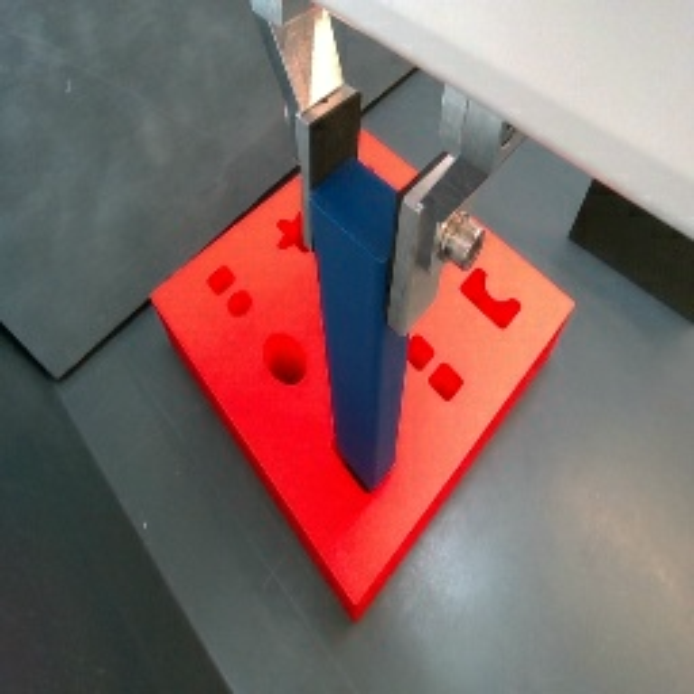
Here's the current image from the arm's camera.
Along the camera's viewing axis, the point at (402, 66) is 20 inches out.
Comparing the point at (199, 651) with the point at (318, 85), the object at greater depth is the point at (199, 651).
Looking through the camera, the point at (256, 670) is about 10 inches away.
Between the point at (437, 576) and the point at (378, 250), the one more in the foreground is the point at (378, 250).
